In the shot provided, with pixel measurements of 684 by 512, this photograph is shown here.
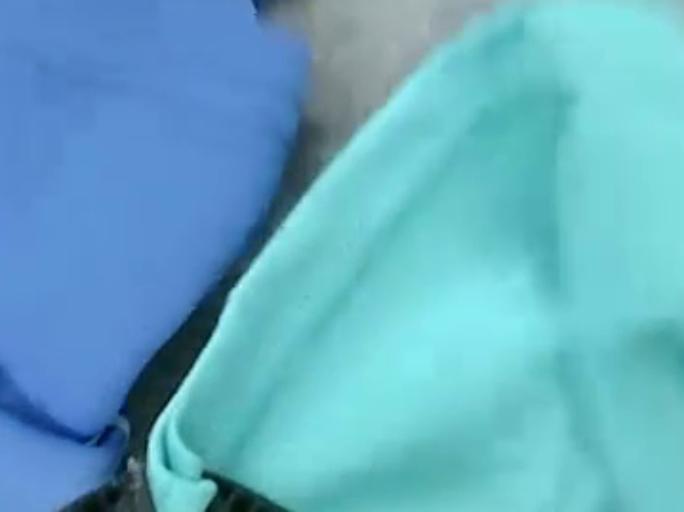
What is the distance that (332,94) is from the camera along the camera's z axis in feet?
0.649

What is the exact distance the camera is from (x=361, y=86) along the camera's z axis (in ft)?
0.649

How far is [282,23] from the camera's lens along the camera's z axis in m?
0.193

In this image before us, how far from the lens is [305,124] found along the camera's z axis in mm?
200

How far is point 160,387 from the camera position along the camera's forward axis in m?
0.196

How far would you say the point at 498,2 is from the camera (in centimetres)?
19.6

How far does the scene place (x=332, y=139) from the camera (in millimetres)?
201

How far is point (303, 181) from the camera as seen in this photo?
0.202 meters
